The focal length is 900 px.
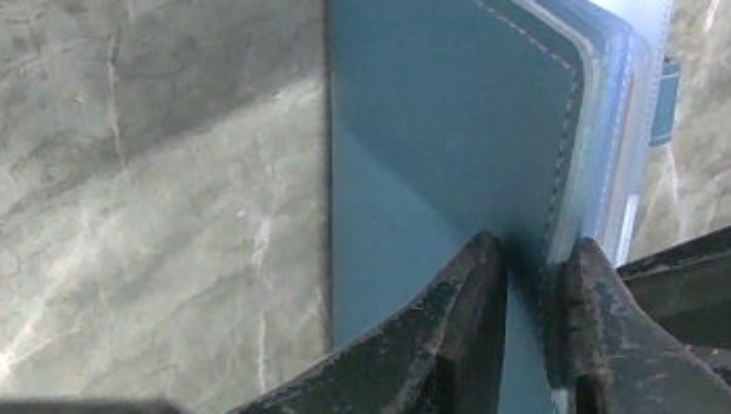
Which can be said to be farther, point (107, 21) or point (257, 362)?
point (257, 362)

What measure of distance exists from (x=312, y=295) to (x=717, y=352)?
3.48 inches

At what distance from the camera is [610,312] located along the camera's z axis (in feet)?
0.339

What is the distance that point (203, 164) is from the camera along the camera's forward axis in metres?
0.177

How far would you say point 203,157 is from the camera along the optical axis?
177 millimetres

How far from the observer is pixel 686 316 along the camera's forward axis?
178 mm

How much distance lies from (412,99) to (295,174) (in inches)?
1.50

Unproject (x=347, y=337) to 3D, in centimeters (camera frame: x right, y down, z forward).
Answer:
(-0.3, 2.8, 20.6)

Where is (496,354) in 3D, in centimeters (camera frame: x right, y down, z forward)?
(1.9, 2.1, 13.1)

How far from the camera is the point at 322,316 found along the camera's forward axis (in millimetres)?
210

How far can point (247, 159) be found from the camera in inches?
7.14

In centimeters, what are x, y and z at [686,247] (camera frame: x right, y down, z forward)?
(6.4, 0.9, 17.4)

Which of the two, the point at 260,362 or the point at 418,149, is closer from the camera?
the point at 418,149

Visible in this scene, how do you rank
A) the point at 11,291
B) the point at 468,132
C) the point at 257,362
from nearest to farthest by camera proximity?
the point at 468,132
the point at 11,291
the point at 257,362

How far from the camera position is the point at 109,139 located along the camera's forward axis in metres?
0.166

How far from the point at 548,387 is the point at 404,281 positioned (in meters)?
0.042

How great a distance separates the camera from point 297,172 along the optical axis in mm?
188

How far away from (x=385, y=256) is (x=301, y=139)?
0.093 ft

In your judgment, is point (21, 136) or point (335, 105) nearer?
point (21, 136)

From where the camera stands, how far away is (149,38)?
0.161 m

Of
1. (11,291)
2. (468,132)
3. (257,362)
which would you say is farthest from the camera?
(257,362)

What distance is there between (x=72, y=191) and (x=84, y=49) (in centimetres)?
2.6

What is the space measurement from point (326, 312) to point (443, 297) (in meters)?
0.099
